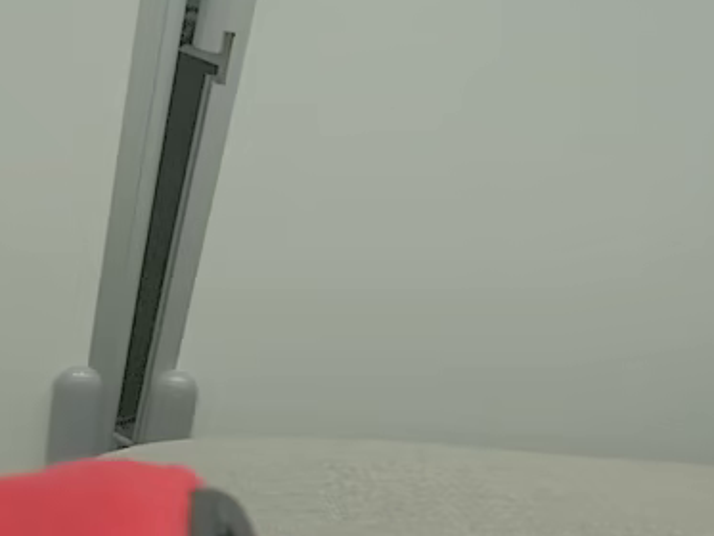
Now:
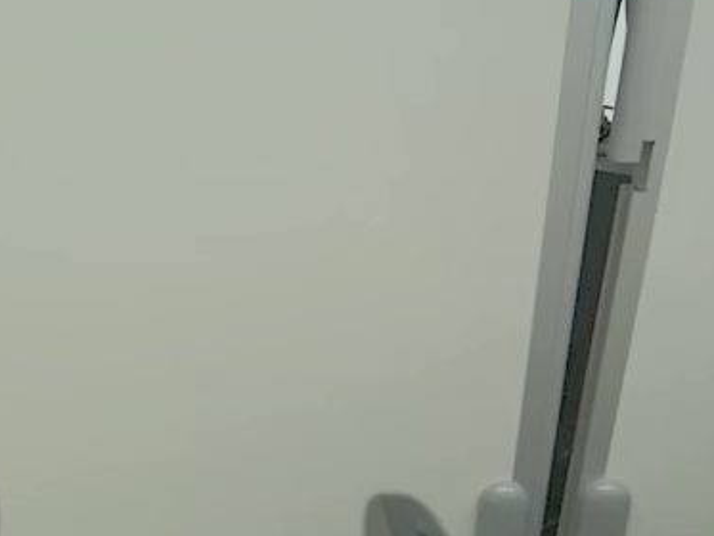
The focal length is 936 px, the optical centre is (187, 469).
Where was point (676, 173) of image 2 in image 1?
[255, 66]
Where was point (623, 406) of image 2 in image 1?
[197, 301]
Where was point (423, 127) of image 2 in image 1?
out of view
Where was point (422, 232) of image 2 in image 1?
out of view
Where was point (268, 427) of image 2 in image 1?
out of view
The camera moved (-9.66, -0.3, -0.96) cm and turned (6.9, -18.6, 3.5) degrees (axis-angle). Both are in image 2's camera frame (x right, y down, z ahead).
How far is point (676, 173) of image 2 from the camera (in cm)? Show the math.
In image 1: (255, 66)
Lens distortion: too large to triangulate
Depth ~ 63.7 cm
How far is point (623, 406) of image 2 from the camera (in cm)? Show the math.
In image 1: (197, 301)
Lens distortion: small
With the camera's turn undone = (197, 301) rotated by (-6.9, 18.6, -3.5) degrees = (503, 400)
Shift in x = 503 - 623 = -120 px
Pixels from centre = 503 - 187 = 316 px
Depth = (focal length * move right - pixels from centre * move ahead) / shift = (936 * (-9.66) - 316 * (-0.96)) / (-120) = (-9041.76 - (-303.36)) / (-120) = -8738.4 / (-120) = 72.8 cm
